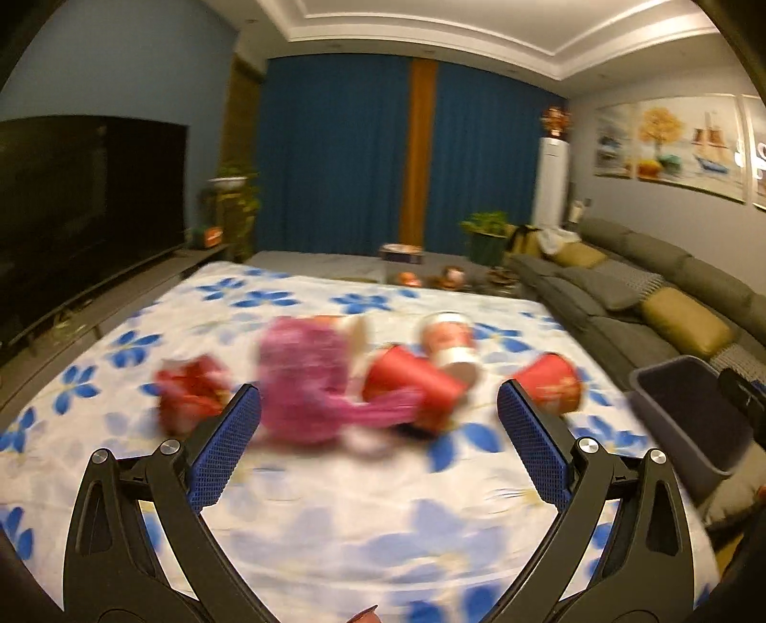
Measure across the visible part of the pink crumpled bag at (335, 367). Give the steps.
Physical span ~ 9.0 cm
Edge pixels: (331, 323), (343, 429)
Span in pixels = sqrt((343 - 331)**2 + (429 - 323)**2) = 107 px
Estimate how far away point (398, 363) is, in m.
0.26
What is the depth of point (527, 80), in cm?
234.7
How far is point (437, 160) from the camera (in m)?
2.92
